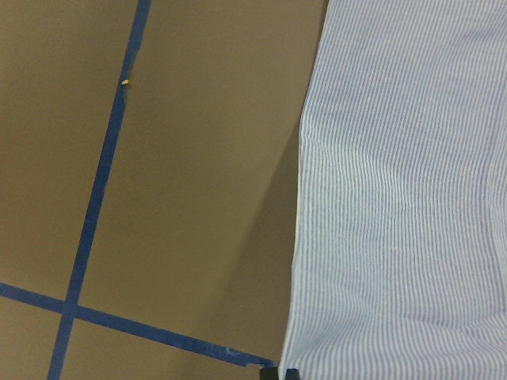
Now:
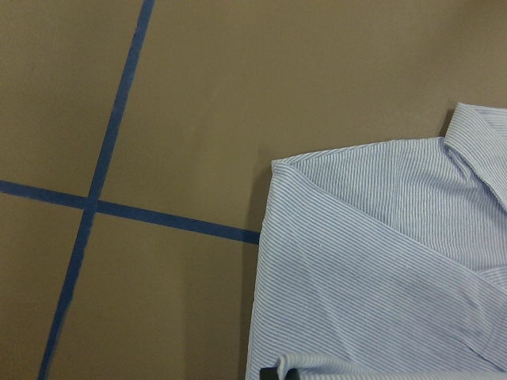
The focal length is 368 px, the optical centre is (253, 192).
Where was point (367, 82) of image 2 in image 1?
out of view
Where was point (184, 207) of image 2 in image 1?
out of view
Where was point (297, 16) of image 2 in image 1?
out of view
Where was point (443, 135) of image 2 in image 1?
out of view
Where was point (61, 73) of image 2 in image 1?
out of view
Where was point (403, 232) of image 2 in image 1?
out of view
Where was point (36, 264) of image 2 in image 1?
out of view
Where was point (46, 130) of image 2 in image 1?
out of view
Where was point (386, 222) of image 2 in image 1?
out of view
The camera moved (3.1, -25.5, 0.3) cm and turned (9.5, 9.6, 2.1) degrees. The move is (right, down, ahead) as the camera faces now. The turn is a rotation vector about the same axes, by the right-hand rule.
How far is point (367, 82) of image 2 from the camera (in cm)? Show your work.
In image 1: out of view, so can't triangulate
Depth ~ 33.5 cm
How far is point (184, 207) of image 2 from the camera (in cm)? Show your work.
In image 1: out of view, so can't triangulate
Depth ~ 30.4 cm
